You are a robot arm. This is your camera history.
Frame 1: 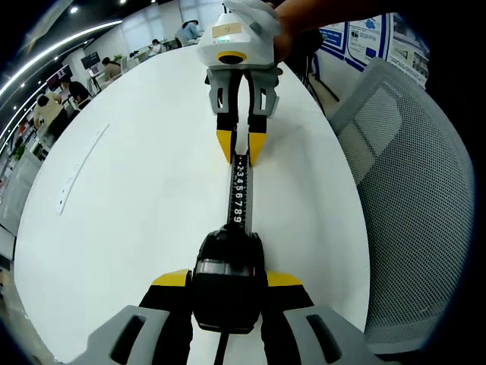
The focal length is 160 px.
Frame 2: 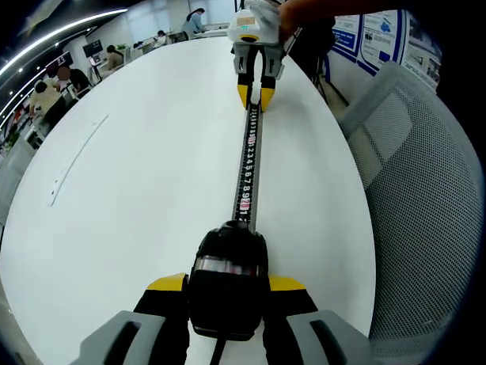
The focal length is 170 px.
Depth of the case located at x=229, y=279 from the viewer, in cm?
As far as I can tell, the case located at x=229, y=279 is 7.9 centimetres from the camera.
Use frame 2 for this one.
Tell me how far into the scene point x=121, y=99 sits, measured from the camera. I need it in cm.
The distance between the lens and point x=121, y=99 is 41.7 centimetres.
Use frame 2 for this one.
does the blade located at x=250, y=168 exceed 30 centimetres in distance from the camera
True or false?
False.
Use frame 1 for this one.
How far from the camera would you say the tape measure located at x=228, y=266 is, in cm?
In camera coordinates, the tape measure located at x=228, y=266 has a depth of 8.4 centimetres.
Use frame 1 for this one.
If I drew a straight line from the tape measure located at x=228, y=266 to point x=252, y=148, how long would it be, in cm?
The segment joining the tape measure located at x=228, y=266 and point x=252, y=148 has a length of 15.7 centimetres.
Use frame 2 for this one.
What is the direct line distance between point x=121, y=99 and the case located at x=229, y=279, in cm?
The real-world distance between point x=121, y=99 and the case located at x=229, y=279 is approximately 63.4 centimetres.
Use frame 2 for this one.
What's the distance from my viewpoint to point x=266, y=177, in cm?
The camera is separated from point x=266, y=177 by 21.1 centimetres.
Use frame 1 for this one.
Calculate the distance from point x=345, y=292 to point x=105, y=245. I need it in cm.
Straight-line distance, point x=345, y=292 to point x=105, y=245: 33.4 centimetres.
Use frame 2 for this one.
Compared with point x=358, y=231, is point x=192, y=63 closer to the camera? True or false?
False.
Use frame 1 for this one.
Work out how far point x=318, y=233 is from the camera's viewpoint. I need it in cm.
Point x=318, y=233 is at a depth of 16.7 centimetres.
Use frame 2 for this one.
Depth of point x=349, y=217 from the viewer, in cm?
The camera is separated from point x=349, y=217 by 17.8 centimetres.
